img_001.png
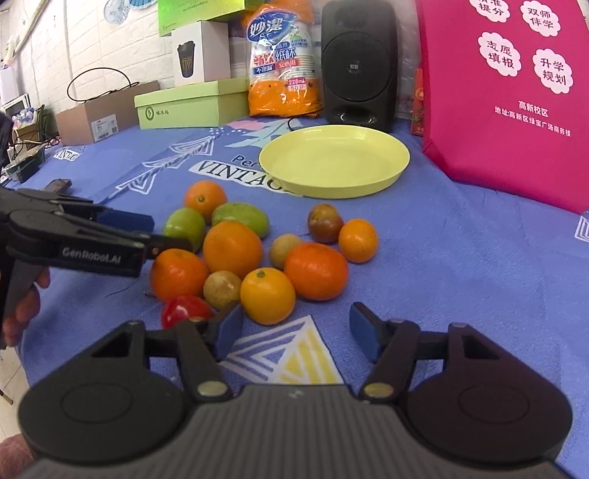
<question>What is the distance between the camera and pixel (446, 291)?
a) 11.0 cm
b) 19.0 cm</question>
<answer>b</answer>
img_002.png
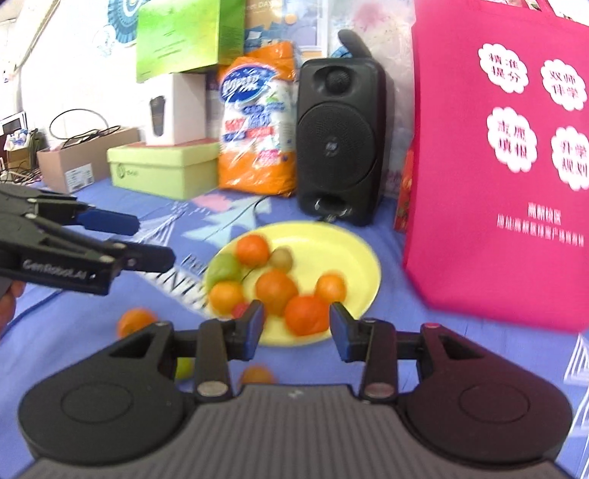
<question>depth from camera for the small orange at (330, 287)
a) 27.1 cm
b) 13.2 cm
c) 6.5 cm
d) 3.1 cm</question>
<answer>a</answer>
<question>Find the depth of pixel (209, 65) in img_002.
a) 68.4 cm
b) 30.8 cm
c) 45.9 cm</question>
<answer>c</answer>
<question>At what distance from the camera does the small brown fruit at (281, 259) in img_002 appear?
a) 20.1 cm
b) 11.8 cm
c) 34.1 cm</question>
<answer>c</answer>
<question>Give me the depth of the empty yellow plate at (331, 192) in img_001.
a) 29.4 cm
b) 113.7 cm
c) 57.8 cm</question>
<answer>a</answer>
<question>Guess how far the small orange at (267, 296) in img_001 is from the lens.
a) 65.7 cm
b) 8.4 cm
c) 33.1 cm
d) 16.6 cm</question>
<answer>d</answer>
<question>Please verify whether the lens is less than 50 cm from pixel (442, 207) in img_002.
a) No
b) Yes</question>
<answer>b</answer>
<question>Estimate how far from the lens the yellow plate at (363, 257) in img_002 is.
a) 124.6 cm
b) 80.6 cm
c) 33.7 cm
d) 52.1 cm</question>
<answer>c</answer>
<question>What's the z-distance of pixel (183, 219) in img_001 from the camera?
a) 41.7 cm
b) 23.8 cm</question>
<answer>b</answer>
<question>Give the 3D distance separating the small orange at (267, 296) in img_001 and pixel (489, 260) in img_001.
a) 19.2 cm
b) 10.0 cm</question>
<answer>a</answer>
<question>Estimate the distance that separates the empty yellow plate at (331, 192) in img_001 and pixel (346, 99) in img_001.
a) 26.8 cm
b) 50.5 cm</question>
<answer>a</answer>
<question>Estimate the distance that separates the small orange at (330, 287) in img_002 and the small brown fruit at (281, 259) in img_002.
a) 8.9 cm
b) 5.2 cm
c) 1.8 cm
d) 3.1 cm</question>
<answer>a</answer>
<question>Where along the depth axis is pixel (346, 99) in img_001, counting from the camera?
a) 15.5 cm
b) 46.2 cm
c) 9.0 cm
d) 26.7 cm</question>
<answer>b</answer>
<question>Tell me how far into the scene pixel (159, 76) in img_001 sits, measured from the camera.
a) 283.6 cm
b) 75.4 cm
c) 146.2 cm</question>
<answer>b</answer>
